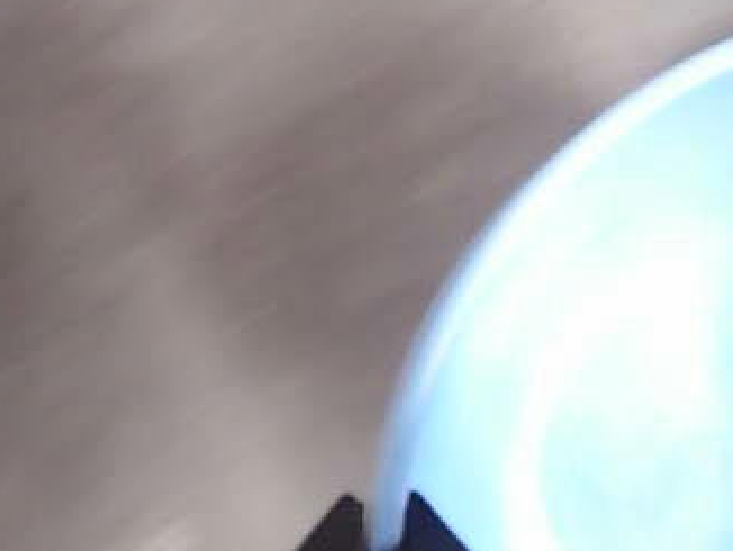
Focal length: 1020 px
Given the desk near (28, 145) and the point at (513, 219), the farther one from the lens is the desk near (28, 145).
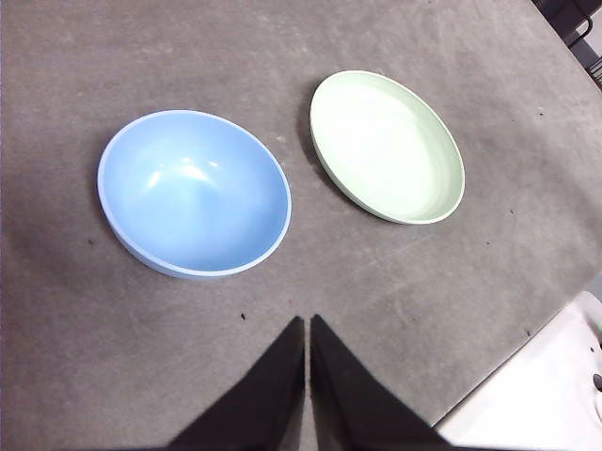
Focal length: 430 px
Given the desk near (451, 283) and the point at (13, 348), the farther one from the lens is the desk near (451, 283).
